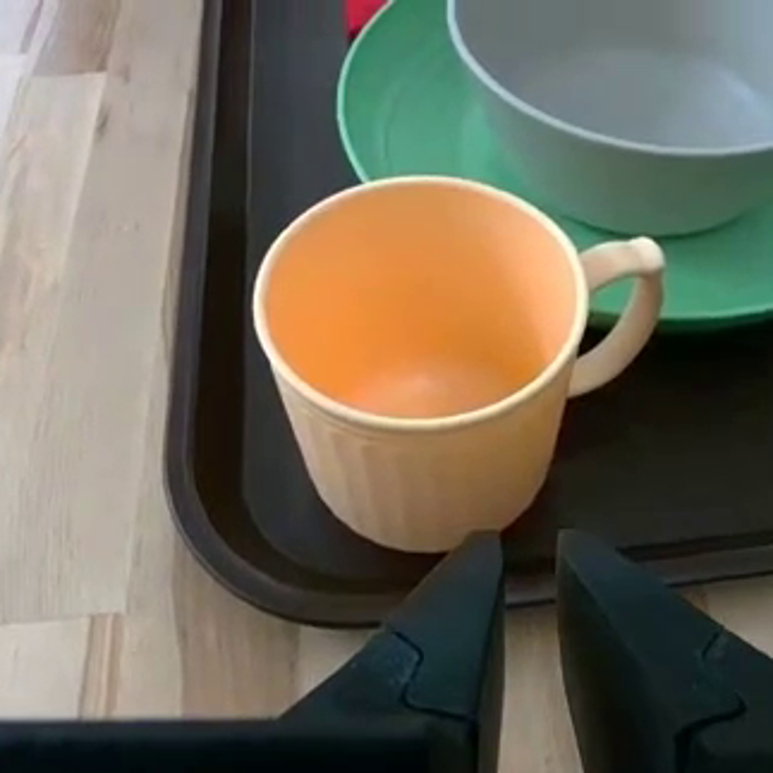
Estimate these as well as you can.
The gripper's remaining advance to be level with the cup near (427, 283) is 14.6 cm.
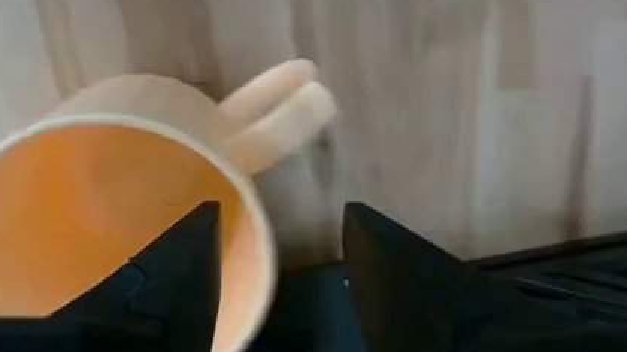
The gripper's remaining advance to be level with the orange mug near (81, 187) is 9.1 cm.
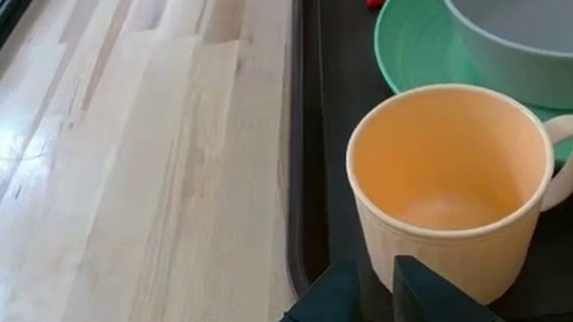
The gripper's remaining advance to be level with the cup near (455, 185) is 15.3 cm.
